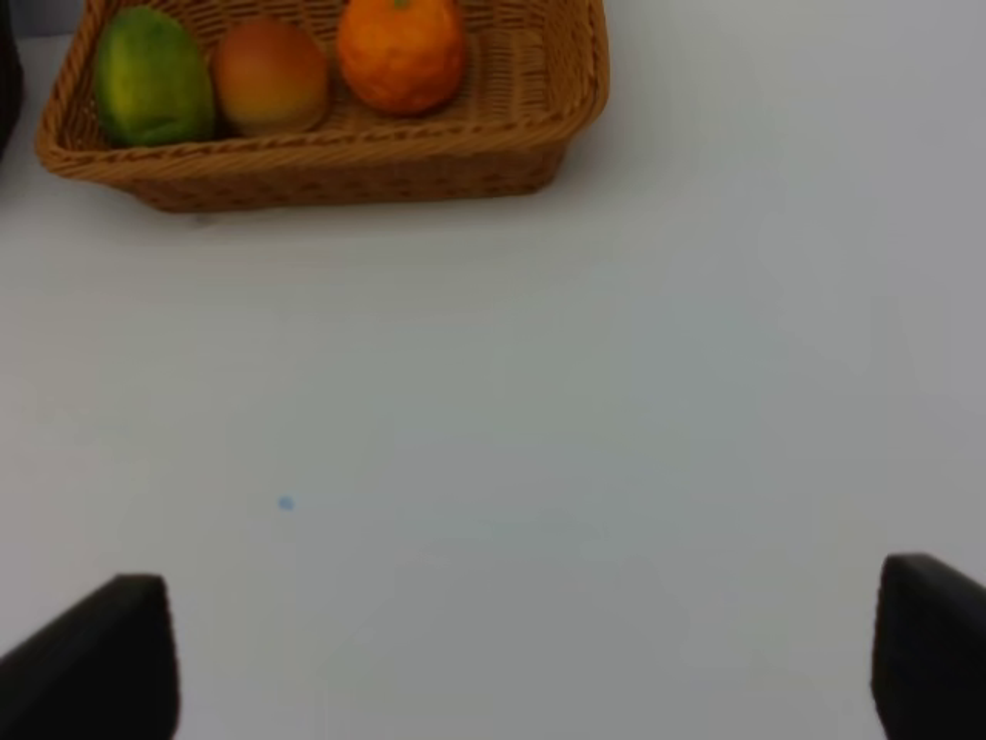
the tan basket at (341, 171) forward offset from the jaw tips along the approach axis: 390 millimeters
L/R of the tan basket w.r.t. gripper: left
